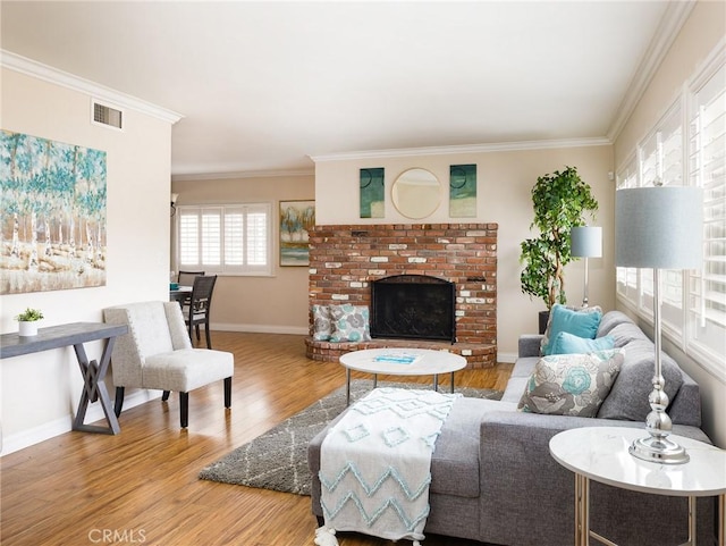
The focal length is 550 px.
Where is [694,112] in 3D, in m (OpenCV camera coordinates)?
(1.60, -0.77, 2.64)

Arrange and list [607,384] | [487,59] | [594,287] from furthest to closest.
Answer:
[594,287], [487,59], [607,384]

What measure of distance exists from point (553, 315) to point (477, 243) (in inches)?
88.9

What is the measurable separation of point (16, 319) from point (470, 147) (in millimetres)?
4901

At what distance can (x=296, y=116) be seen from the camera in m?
5.08

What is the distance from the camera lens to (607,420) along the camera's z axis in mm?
2264

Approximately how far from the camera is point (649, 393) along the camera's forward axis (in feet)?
7.40

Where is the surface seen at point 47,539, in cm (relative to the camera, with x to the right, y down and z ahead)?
(-140, 118, 244)

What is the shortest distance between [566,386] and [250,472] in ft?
5.96

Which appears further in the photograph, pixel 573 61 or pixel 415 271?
pixel 415 271

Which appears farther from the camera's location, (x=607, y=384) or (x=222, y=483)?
(x=222, y=483)

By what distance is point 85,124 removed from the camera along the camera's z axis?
13.6 feet

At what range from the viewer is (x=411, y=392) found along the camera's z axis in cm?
325

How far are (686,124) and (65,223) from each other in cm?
396

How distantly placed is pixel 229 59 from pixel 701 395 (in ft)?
10.9

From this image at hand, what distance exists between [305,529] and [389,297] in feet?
14.6

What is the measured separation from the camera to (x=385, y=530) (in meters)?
2.36

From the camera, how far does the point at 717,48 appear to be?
2270 millimetres

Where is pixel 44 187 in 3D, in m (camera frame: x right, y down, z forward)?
(-2.19, -0.59, 3.79)

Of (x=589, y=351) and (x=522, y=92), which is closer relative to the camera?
(x=589, y=351)

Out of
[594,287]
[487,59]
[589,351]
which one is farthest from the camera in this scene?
[594,287]

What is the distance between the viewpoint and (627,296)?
494 cm

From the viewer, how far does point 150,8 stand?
2.88m
